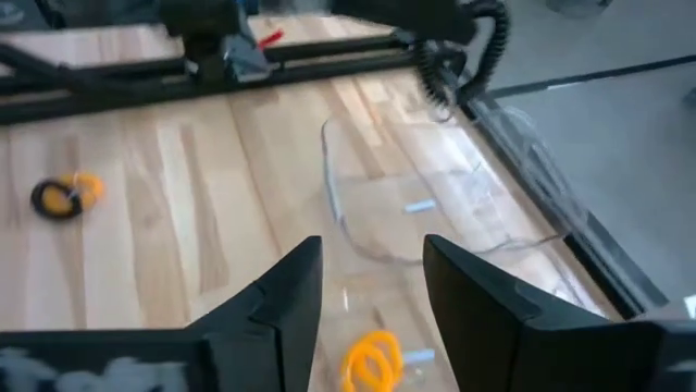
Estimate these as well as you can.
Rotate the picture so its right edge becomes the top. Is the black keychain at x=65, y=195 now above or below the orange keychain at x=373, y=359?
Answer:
below
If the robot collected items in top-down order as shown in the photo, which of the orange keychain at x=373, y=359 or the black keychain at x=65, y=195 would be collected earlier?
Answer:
the black keychain
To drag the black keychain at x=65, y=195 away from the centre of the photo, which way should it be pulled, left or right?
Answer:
left
